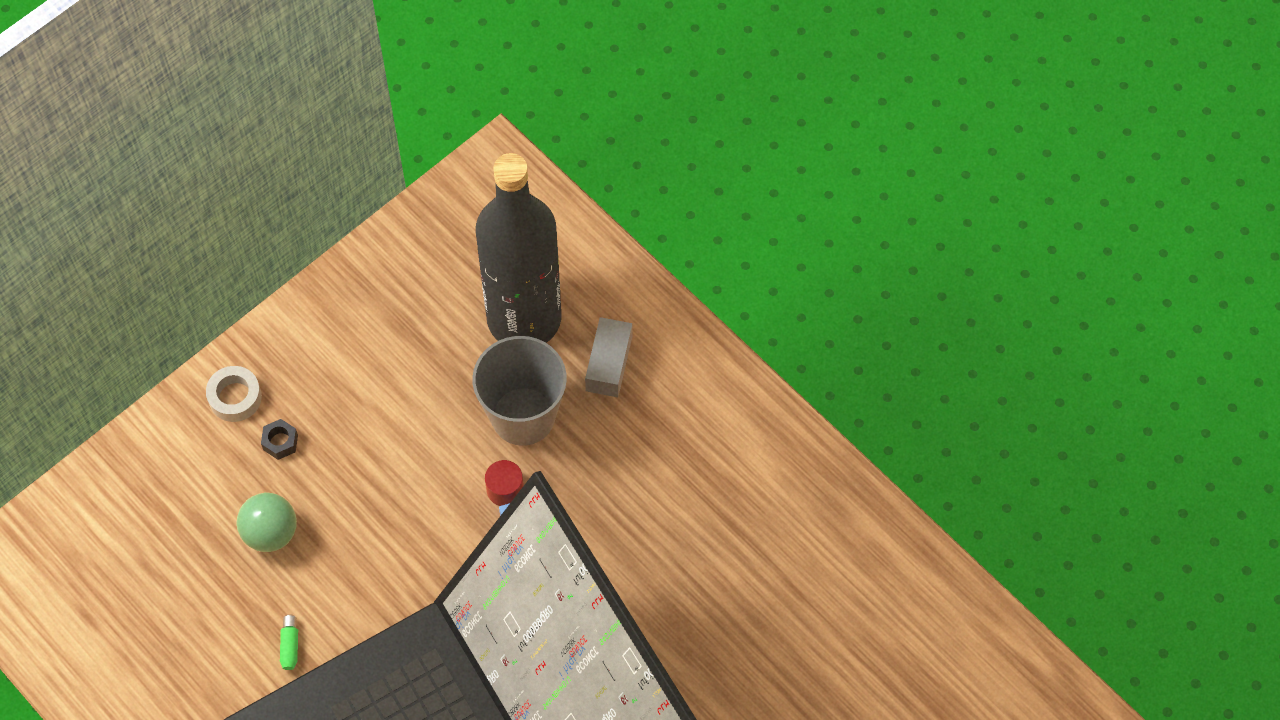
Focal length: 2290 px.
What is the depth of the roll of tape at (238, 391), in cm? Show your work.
True size: about 5.2 cm
Endpoints: (208, 402), (258, 385)
Size in the image = sqrt((258 - 208)^2 + (402 - 385)^2) = 53 px
Distance = focal length * true size / size in the image = 2290 * 5.2 / 53 = 224.7 cm
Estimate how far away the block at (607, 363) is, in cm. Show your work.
True size: about 7.5 cm
Endpoints: (600, 393), (617, 321)
Size in the image = sqrt((617 - 600)^2 + (393 - 321)^2) = 74 px
Distance = focal length * true size / size in the image = 2290 * 7.5 / 74 = 232.1 cm
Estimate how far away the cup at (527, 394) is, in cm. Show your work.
True size: about 10.1 cm
Endpoints: (498, 341), (549, 432)
Size in the image = sqrt((549 - 498)^2 + (432 - 341)^2) = 104 px
Distance = focal length * true size / size in the image = 2290 * 10.1 / 104 = 222.4 cm
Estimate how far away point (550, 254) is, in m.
2.152
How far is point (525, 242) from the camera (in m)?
2.116
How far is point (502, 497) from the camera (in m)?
2.206
